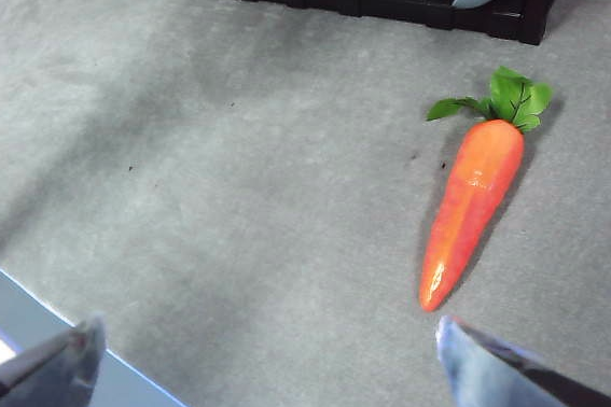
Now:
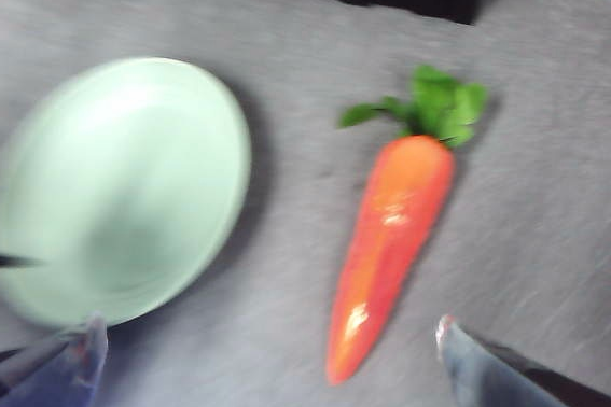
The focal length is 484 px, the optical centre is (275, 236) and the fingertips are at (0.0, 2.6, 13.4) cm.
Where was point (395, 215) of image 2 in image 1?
[477, 181]
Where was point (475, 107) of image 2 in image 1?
[543, 101]
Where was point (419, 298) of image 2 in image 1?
[496, 250]
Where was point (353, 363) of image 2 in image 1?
[442, 295]
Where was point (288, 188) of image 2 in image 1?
[382, 167]
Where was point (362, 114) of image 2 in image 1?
[446, 109]
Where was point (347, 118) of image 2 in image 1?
[434, 112]
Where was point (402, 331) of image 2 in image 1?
[482, 275]
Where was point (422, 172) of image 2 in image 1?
[500, 149]
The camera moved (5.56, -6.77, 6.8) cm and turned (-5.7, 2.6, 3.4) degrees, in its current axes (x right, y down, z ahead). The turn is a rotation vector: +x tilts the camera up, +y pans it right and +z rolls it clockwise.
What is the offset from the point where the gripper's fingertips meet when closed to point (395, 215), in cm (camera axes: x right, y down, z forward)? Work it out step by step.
Same point in image 1: (477, 181)
Lens distortion: small
Corrected for the turn = (477, 181) rotated by (5.7, -2.6, -3.4) degrees = (450, 122)
Parallax in y = 122 - 215 = -93 px
Pixels from centre = 122 - 236 = -114 px
Depth = (focal length * move down - pixels from centre * move ahead) / parallax = (484 * (-6.77) - (-114) * 6.8) / (-93) = (-3276.68 - (-775.2)) / (-93) = -2501.48 / (-93) = 26.9 cm
Right of the camera = (x - centre x) * depth / focal length = (395 - 275) * 26.9 / 484 = 6.7 cm
Down from the camera = (y - centre y) * depth / focal length = (215 - 236) * 26.9 / 484 = -1.2 cm
From the fingertips = (right, down, depth) - fingertips = (6.7, -1.2, 26.9) - (0.0, 2.6, 13.4) = (6.7, -3.8, 13.5) cm
Would the fingertips close on that exact spot? no
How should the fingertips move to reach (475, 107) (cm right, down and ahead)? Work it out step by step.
Same point in image 1: (543, 101)
Lens distortion: small
Corrected for the turn = (543, 101) rotated by (5.7, -2.6, -3.4) degrees = (514, 36)
Parallax in y = 36 - 107 = -71 px
Pixels from centre = 36 - 236 = -200 px
Depth = (focal length * move down - pixels from centre * move ahead) / parallax = (484 * (-6.77) - (-200) * 6.8) / (-71) = (-3276.68 - (-1360)) / (-71) = -1916.68 / (-71) = 27.0 cm
Right of the camera ~ 11.0 cm
Down from the camera ~ -7.2 cm
From the fingertips = (right, down, depth) - fingertips = (11.0, -7.2, 27.0) - (0.0, 2.6, 13.4) = (11.0, -9.8, 13.6) cm
Would the fingertips close on that exact spot? no
